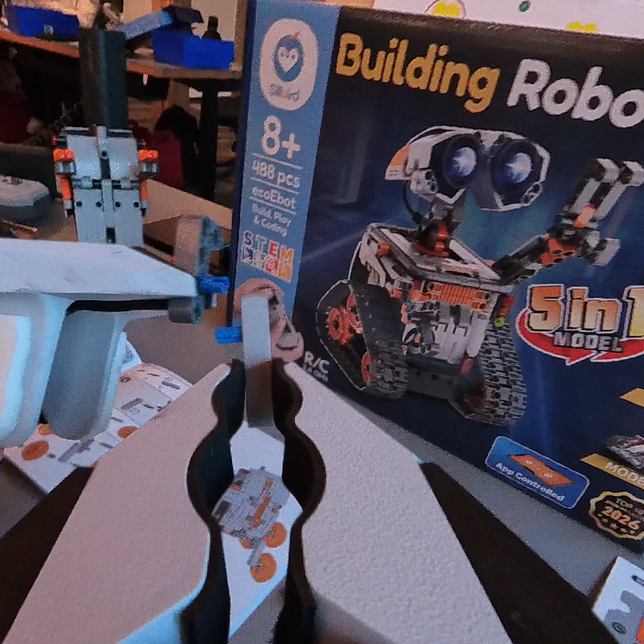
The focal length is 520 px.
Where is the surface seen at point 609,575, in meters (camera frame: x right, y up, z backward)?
(0.149, -0.136, -0.277)

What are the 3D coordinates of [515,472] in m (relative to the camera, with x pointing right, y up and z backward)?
(0.113, -0.094, -0.320)

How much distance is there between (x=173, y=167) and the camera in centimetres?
317.8

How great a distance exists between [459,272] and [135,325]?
0.256 metres

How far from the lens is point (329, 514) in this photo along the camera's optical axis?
0.266 feet

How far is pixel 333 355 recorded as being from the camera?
1.230ft

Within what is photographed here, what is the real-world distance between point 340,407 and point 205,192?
2626 mm

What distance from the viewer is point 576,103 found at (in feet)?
0.846

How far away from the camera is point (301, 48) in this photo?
32.5 centimetres

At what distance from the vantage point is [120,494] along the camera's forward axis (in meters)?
0.081

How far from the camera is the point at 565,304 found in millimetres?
279

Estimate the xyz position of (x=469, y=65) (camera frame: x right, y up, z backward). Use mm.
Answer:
(65, 115, -278)

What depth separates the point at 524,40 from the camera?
0.866ft

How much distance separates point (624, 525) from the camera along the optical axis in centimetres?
29.3
